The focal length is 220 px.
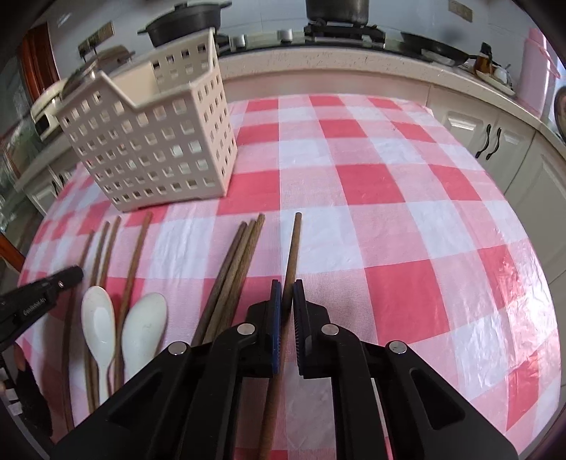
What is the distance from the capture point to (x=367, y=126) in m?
0.262

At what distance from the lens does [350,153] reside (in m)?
0.221

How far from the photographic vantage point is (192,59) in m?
0.141

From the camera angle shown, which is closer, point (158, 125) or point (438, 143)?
point (158, 125)

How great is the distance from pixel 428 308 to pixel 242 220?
157 millimetres

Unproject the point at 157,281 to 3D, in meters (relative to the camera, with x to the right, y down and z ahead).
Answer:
(-0.100, 0.037, 0.149)

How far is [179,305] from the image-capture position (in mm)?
136

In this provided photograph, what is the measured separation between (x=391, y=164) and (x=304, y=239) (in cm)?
13.6

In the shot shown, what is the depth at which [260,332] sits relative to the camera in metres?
0.076

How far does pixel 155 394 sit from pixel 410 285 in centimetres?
15.2

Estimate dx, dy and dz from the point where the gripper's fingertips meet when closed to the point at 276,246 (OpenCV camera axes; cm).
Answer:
(-0.7, -2.8, 3.0)

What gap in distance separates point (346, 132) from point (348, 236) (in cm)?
16.4

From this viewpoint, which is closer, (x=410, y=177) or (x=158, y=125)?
(x=158, y=125)

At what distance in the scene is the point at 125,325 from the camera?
0.375 ft

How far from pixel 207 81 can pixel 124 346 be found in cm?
20.2

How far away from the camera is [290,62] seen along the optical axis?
0.294 metres

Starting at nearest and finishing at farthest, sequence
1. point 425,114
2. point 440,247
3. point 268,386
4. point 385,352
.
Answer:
point 385,352, point 268,386, point 440,247, point 425,114

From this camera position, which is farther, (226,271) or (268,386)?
(226,271)

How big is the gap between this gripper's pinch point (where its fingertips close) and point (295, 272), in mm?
20

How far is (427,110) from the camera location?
349 millimetres

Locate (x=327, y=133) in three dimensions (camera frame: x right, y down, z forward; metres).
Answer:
(0.054, -0.127, 0.253)

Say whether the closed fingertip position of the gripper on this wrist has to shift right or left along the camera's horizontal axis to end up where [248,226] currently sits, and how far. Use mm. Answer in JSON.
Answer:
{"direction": "left", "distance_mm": 29}

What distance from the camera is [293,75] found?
322 mm

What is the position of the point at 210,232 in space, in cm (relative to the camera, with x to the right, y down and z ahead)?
(-6.1, -0.2, 17.3)

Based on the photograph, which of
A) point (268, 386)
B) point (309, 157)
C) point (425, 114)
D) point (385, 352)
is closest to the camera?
point (385, 352)

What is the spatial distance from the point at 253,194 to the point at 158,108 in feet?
0.368

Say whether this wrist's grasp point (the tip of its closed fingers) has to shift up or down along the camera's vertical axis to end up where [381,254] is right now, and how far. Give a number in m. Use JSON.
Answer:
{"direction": "up", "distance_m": 0.022}
